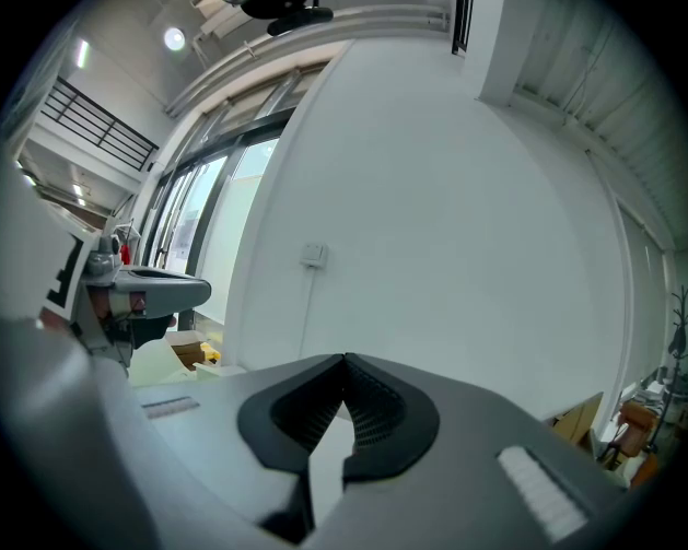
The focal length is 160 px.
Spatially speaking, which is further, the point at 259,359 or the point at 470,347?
the point at 259,359

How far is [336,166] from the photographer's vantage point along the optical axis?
627 millimetres

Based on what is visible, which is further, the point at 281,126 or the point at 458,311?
the point at 281,126

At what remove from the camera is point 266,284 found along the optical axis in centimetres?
61.2

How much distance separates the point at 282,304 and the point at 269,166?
26.61 inches

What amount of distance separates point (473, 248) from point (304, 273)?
0.588 metres

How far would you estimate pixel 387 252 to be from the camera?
1.734 feet

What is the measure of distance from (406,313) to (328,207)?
1.539 ft

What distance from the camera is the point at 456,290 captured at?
1.507 ft

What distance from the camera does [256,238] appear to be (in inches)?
25.40

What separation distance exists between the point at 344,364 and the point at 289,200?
70.7 cm

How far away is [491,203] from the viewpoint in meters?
0.459

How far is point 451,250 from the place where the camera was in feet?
1.573

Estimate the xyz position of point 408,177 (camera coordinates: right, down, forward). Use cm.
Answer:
(24.4, -36.8, 54.7)

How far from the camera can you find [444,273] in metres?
0.475

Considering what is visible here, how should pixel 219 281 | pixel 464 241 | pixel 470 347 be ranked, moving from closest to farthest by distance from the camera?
pixel 470 347
pixel 464 241
pixel 219 281

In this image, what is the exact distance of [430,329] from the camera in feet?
1.513

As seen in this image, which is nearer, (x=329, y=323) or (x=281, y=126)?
(x=329, y=323)

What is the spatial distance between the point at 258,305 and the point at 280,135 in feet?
5.274

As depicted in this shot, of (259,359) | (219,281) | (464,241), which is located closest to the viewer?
(464,241)

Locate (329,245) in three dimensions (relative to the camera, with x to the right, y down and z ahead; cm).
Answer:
(-5.1, -10.5, 58.0)

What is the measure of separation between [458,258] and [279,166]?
33.94 inches

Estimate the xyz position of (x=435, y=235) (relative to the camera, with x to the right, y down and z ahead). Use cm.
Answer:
(30.4, -13.0, 49.8)
